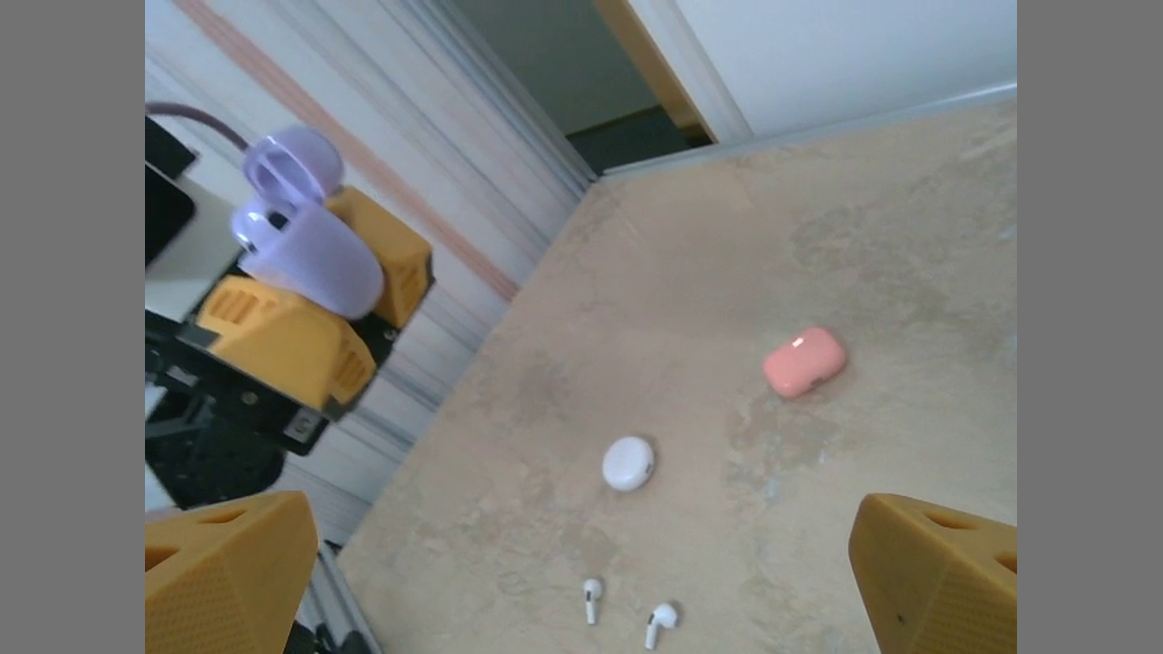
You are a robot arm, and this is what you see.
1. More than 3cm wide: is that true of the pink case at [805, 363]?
Yes.
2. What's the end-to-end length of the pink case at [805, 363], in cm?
6.1cm.
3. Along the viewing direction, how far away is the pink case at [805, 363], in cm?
41.3cm.
